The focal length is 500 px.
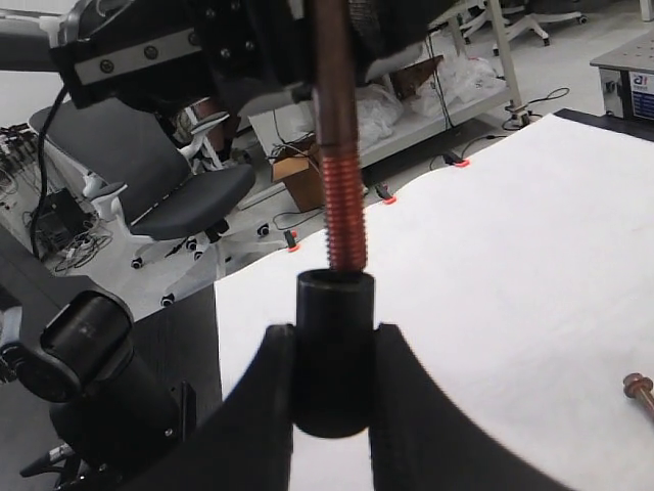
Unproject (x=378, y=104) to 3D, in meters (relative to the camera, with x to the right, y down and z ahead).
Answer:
(0.244, -0.616, 2.596)

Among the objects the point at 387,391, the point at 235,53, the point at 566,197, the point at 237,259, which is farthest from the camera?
the point at 237,259

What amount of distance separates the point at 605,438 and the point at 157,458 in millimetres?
385

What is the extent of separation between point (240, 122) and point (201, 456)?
361.7cm

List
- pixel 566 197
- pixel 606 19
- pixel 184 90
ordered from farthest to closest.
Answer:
pixel 606 19 → pixel 566 197 → pixel 184 90

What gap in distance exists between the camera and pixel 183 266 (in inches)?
99.95

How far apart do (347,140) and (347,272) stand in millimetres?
30

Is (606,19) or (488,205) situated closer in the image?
(488,205)

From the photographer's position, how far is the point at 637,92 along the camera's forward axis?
72.5 centimetres

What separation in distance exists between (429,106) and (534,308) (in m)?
2.171

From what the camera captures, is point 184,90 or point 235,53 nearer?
point 235,53

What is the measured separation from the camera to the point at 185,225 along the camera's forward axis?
1942 mm

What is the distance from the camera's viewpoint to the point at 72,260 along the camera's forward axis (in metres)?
3.304

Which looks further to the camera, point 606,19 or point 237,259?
point 606,19

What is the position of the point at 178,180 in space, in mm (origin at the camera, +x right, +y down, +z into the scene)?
(-717, -203, 2349)

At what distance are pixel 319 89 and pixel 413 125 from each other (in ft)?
8.116

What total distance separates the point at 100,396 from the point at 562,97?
8.651 feet

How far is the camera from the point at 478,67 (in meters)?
2.572

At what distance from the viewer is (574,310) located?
0.446m

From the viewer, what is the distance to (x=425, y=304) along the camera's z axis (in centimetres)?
53.0

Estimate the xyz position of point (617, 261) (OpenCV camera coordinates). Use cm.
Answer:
(27.0, 3.5, 47.6)

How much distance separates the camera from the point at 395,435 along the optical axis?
83mm

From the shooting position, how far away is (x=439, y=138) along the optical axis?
2.707 meters
